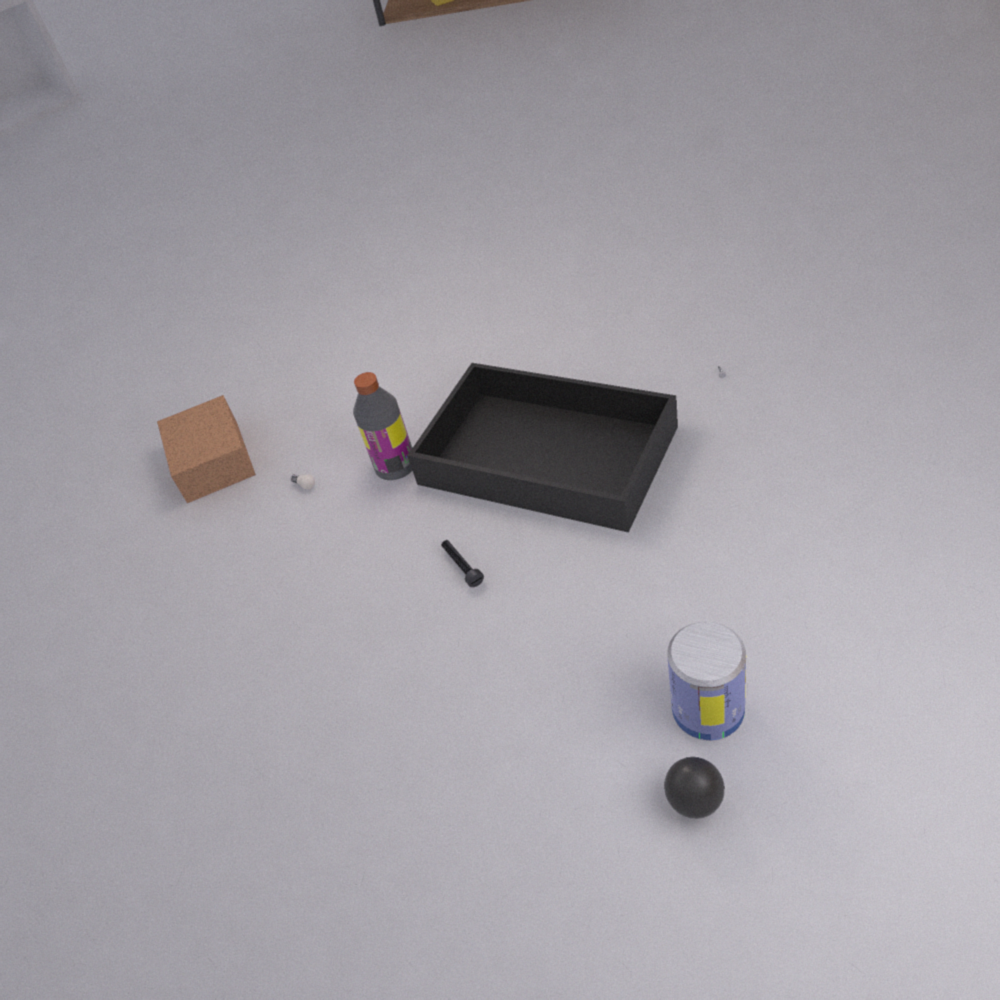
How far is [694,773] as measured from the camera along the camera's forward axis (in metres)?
0.883

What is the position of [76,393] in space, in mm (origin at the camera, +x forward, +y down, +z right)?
(1585, -177, -705)

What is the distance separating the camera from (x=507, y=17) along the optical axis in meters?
2.390

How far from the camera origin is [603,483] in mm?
1230

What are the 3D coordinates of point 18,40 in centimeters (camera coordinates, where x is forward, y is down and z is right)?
(252.2, -121.8, -127.7)

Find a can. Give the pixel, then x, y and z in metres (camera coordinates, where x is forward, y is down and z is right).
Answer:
[707,680], at (0.887, 0.168, 0.193)

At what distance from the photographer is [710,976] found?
816 millimetres

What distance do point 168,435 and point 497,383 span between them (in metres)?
0.480

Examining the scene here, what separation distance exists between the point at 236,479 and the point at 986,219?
1.208 m

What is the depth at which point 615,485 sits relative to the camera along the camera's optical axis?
1.224 meters

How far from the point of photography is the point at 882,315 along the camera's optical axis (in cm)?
136.5

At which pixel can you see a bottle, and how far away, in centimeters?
(381, 428), 123.9 centimeters

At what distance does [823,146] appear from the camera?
5.602ft

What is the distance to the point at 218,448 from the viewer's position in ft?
4.367

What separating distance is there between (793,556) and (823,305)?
48.3 centimetres

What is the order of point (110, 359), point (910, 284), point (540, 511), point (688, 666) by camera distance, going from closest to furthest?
1. point (688, 666)
2. point (540, 511)
3. point (910, 284)
4. point (110, 359)

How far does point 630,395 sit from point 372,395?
1.117 feet

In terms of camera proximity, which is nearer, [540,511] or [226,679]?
[226,679]

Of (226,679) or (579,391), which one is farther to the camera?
(579,391)
